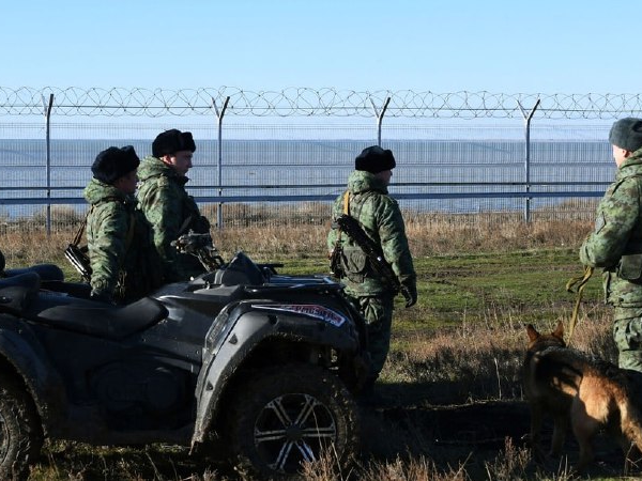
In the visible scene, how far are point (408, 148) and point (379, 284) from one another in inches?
891

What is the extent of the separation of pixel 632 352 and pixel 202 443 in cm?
251

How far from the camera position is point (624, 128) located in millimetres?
6910

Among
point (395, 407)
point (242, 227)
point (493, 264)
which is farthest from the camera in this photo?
point (242, 227)

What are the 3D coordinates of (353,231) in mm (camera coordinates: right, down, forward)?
(229, -64, 8725)

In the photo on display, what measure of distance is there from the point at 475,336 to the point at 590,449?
367 cm

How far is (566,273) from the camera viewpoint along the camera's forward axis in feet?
53.4

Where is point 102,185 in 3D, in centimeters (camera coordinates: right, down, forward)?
(-127, -32, 719)

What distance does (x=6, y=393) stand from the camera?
19.7 feet

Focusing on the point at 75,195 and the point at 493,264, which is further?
the point at 75,195

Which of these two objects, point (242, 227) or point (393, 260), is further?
point (242, 227)

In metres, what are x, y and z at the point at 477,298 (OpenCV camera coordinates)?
(1.75, 0.65, 13.89)

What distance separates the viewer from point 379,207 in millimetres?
8721

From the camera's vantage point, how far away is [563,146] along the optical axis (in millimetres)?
38186

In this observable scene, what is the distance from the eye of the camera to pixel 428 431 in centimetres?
771

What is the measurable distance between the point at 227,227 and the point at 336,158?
15.5m

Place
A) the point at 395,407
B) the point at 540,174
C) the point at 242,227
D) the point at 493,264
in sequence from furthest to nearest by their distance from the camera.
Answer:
1. the point at 540,174
2. the point at 242,227
3. the point at 493,264
4. the point at 395,407

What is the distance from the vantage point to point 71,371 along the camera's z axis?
6152 millimetres

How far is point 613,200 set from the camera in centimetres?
685

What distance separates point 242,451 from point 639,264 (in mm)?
2406

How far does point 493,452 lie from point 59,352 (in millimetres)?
2649

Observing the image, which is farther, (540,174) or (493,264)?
(540,174)

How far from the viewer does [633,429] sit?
6.51 metres
